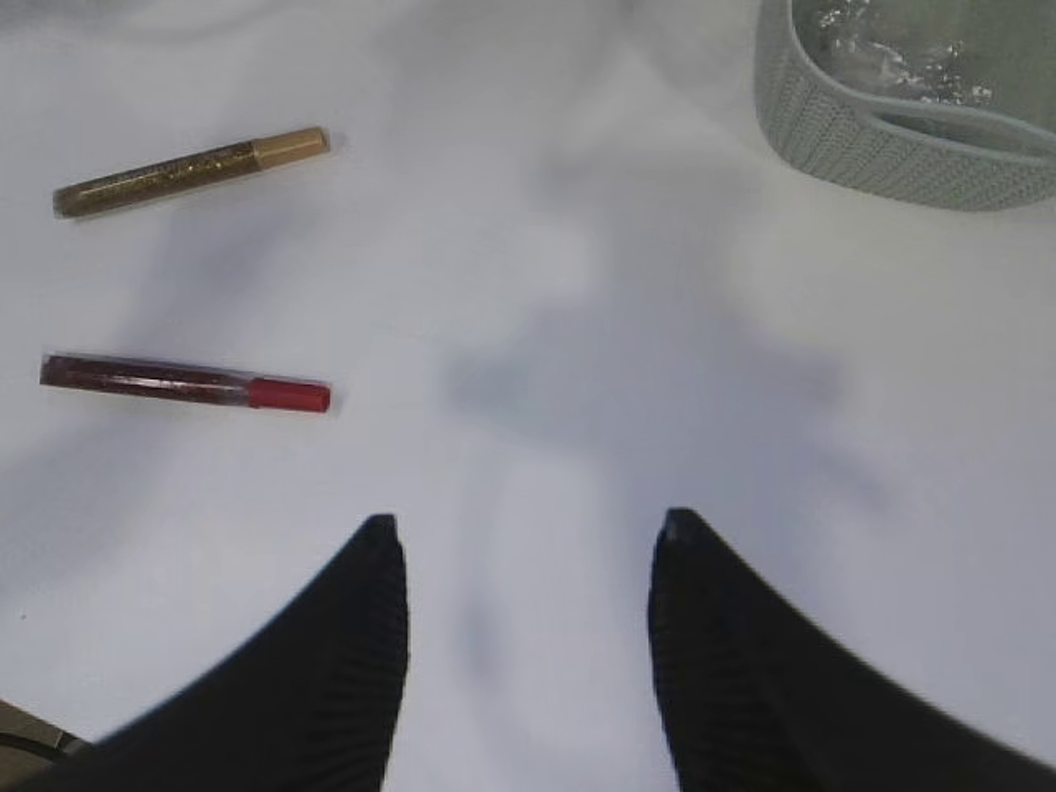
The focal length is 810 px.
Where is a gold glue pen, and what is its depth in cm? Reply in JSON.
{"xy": [221, 164], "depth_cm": 38.1}
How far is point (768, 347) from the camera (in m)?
0.360
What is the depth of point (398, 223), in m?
0.382
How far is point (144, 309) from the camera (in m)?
0.381
